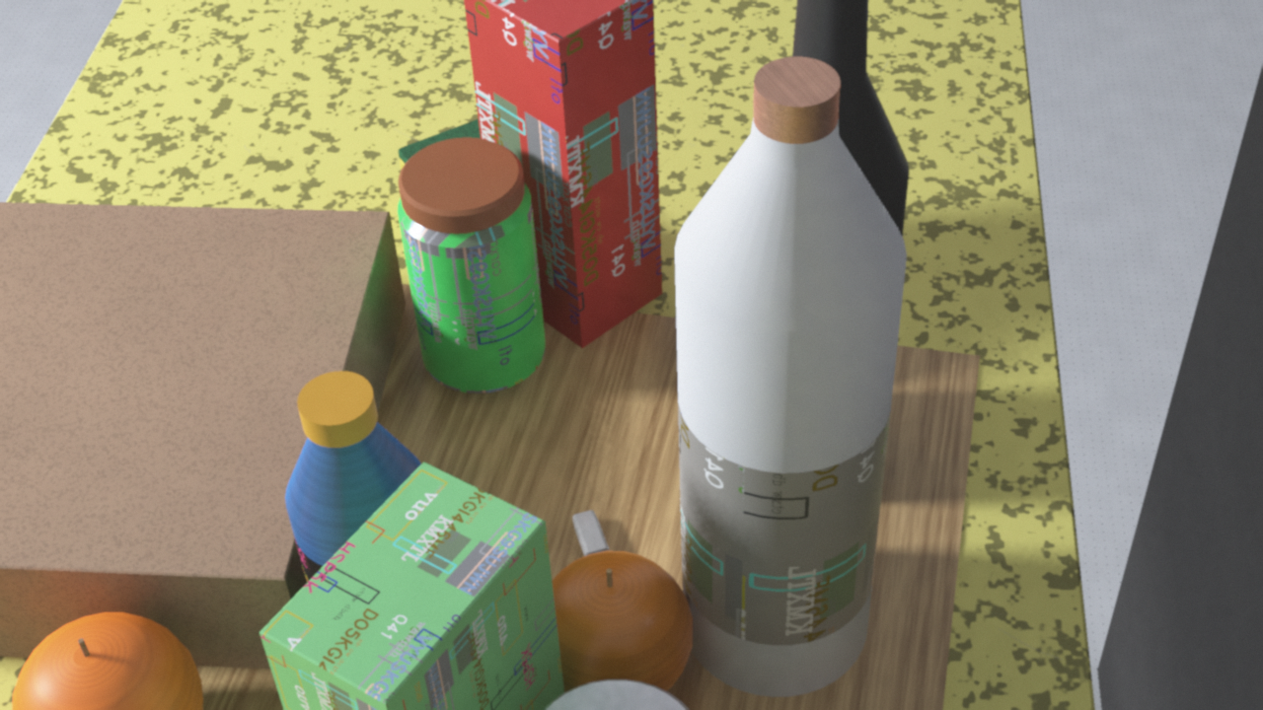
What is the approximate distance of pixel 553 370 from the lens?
3.052 ft

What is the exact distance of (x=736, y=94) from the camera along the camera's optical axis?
1.11m

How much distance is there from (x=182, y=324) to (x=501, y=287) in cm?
16.5

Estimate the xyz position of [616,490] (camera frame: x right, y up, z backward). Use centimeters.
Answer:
(-0.8, -7.0, -86.6)

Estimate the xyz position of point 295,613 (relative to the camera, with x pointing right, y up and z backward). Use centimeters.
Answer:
(-12.2, -9.4, -61.4)

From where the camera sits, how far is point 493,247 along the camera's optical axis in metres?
0.84

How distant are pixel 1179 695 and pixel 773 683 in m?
0.80

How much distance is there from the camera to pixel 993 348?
932 millimetres

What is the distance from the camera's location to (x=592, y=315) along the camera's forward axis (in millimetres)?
931

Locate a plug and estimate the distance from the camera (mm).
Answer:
[589, 532], 836 mm

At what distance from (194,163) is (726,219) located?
0.57m

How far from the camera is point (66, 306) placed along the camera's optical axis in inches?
34.52

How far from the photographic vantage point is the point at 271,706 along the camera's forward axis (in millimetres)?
779

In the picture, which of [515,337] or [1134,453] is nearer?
[515,337]

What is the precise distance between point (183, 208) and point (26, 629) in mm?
257

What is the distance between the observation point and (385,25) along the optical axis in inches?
46.58

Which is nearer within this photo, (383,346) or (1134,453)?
(383,346)

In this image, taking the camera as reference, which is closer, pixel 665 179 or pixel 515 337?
pixel 515 337
